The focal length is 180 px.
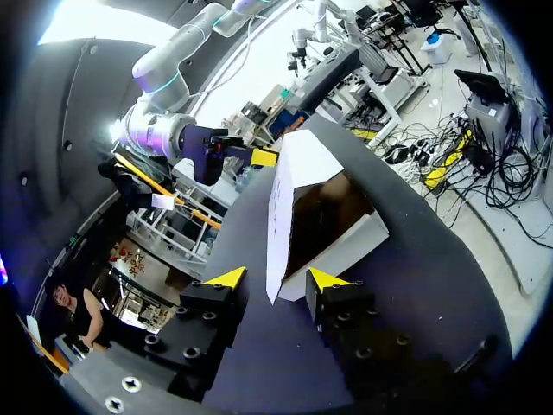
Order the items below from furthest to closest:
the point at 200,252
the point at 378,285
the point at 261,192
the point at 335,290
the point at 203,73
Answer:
the point at 203,73
the point at 200,252
the point at 261,192
the point at 378,285
the point at 335,290

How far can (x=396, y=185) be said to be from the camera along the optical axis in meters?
0.171

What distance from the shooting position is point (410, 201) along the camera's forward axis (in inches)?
5.73

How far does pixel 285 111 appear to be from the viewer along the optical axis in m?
4.053

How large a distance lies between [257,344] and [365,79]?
163.5 cm

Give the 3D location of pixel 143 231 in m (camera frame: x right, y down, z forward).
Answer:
(-2.541, 0.532, 2.754)

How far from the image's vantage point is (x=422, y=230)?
4.77 inches

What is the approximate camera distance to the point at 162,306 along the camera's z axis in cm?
328.5

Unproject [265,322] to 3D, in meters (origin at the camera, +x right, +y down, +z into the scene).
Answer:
(-0.017, 0.165, 0.215)

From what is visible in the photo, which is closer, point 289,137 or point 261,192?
point 289,137

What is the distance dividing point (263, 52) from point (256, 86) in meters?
1.001

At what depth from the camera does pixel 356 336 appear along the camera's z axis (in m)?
0.054

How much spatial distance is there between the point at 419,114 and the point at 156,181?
219.5 cm

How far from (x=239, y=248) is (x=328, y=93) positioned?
121.9cm

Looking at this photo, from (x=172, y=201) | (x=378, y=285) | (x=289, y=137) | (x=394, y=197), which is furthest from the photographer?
(x=172, y=201)

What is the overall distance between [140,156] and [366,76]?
1859 millimetres

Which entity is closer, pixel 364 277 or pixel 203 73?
pixel 364 277

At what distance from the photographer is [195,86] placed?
3671mm

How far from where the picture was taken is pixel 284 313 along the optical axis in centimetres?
20.1

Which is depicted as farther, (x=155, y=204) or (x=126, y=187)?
(x=155, y=204)

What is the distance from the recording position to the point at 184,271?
2985 millimetres

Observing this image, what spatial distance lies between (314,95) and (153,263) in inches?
159.41

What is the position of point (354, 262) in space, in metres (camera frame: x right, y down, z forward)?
(0.075, 0.058, 0.162)
